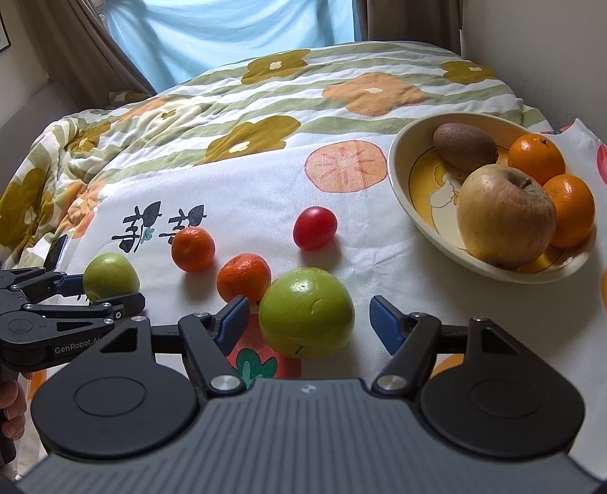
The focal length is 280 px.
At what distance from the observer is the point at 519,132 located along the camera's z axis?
0.730 feet

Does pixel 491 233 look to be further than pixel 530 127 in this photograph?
No

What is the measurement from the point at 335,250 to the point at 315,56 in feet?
3.286

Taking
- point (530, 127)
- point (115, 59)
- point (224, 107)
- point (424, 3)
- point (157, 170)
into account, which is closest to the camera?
point (530, 127)

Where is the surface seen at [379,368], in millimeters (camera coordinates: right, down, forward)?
(45, 83, 155)

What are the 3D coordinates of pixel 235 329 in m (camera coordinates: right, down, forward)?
(-0.030, 0.041, 0.113)

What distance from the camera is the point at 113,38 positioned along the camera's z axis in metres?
1.010

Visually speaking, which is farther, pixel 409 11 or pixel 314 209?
pixel 409 11

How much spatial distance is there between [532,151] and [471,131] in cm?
6.2

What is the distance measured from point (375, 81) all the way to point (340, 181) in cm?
67.5

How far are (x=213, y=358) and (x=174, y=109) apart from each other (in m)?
1.066

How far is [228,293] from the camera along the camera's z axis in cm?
18.2

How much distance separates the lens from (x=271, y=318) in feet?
0.415

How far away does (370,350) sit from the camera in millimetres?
164

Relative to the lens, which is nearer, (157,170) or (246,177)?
(246,177)

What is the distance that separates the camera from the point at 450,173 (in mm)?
235

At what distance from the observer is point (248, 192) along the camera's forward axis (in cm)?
27.4

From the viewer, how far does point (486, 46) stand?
838 millimetres

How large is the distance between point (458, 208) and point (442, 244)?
29 mm

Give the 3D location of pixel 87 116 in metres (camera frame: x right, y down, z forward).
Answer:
(-1.104, -0.586, 1.010)

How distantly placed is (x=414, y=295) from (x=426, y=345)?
0.371 feet

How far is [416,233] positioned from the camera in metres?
0.210

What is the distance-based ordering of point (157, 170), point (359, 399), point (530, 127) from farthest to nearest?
1. point (157, 170)
2. point (530, 127)
3. point (359, 399)
